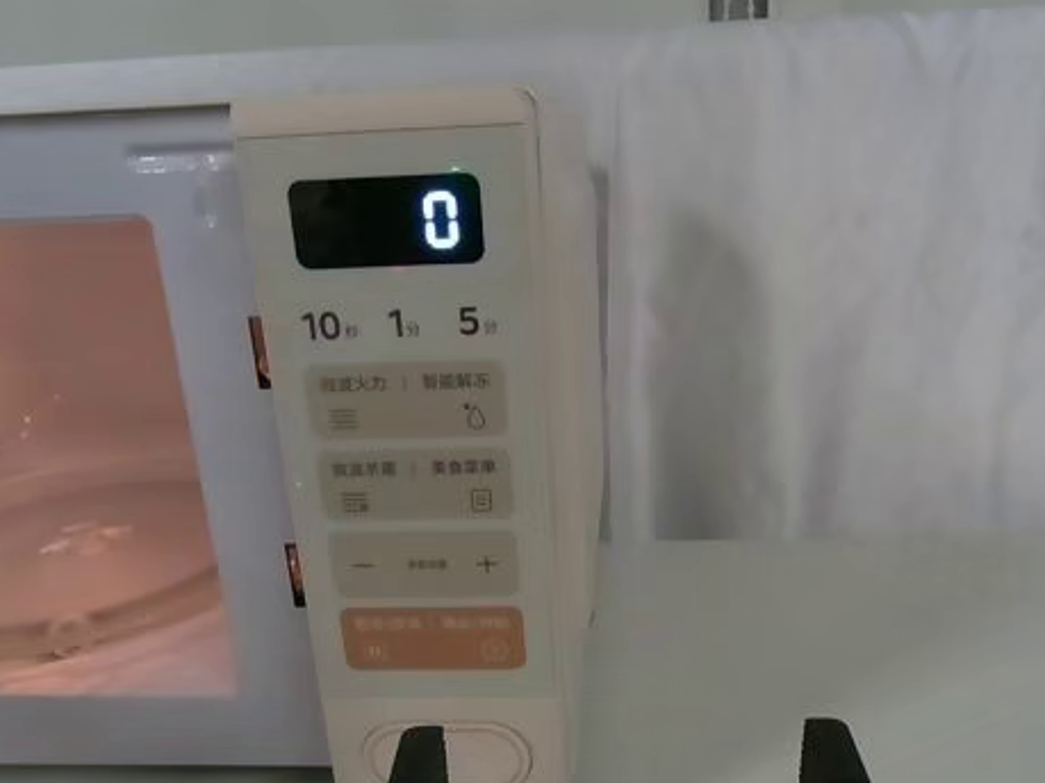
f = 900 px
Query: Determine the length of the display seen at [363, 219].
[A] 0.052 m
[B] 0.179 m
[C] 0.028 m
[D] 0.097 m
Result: [A]
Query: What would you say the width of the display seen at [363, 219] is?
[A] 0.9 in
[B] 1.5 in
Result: [A]
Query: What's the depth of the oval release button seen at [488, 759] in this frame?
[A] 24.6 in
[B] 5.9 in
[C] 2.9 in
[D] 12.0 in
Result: [D]
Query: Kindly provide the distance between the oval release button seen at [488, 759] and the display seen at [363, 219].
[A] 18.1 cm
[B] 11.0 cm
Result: [A]
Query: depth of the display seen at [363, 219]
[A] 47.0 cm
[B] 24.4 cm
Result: [B]
